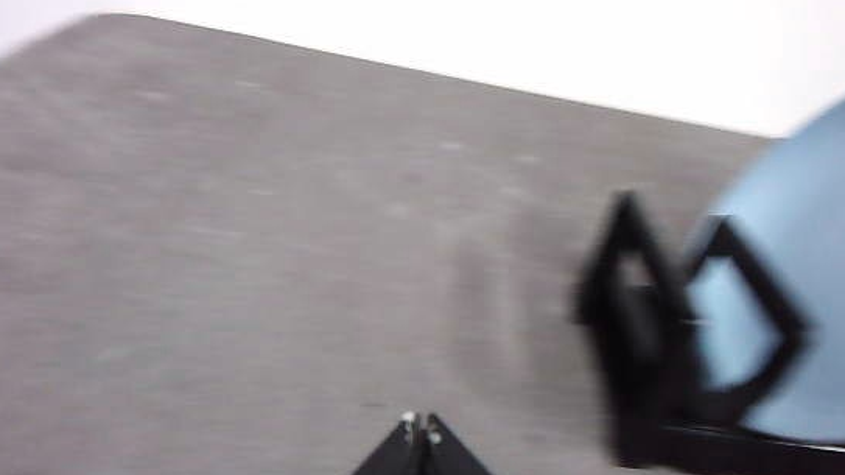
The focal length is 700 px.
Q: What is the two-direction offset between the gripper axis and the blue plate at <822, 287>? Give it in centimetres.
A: Go 19.9 centimetres right and 4.8 centimetres down.
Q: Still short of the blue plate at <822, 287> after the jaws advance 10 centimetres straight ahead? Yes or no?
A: yes
